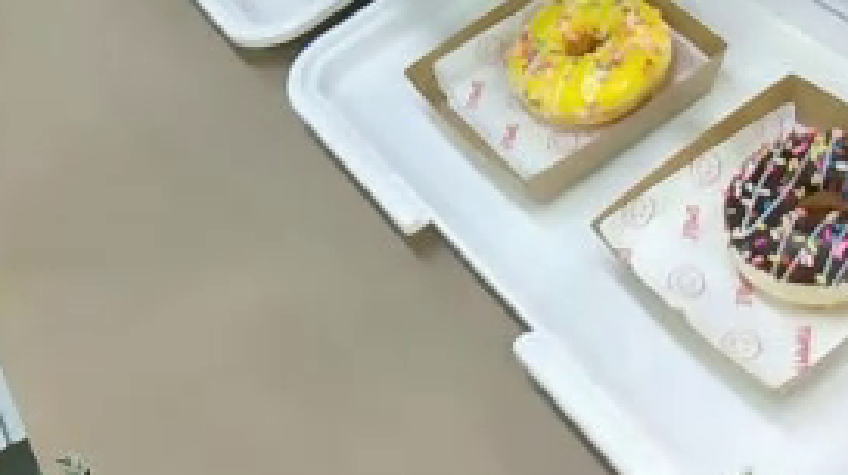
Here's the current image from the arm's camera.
Q: One person says the yellow donut at <591, 57> is left of the sprinkled donut at <821, 206> in the camera view; another says right. Which word did the mistaken person use: left or right?
A: right
Q: Suppose a camera move to centre the sprinkled donut at <821, 206> is too large. Which side of centre will the sprinkled donut at <821, 206> end up on, right or left?
A: left
Q: When handing tools across in bottom-to-top image order, which of the yellow donut at <591, 57> or the sprinkled donut at <821, 206> passes over first?
A: the sprinkled donut
